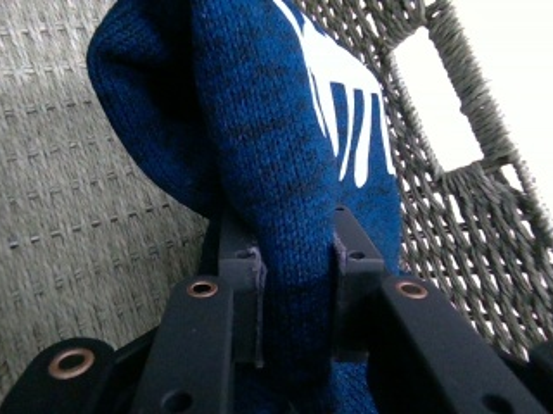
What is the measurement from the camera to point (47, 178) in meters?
0.21

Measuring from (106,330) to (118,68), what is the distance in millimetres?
163

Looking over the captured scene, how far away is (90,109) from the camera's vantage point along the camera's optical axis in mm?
226

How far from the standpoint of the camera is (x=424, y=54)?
0.36m

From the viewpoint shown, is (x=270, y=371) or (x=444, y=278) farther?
(x=444, y=278)

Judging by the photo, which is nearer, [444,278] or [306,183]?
[306,183]

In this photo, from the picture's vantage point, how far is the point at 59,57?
22.5cm

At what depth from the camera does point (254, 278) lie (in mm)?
79

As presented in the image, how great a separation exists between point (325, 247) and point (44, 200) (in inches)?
7.39

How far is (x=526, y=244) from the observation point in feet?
0.64

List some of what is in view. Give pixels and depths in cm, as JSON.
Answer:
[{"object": "woven basket", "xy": [14, 199], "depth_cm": 20.0}]

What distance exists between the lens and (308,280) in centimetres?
8.4

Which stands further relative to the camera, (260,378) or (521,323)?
(521,323)

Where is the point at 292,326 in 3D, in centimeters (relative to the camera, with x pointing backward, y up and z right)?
(-8.5, -2.7, 0.4)

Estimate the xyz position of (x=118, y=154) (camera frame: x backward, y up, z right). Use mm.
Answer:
(-227, 33, -98)

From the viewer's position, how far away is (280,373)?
88 millimetres

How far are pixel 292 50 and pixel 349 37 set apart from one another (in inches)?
7.72

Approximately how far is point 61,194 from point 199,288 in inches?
6.94
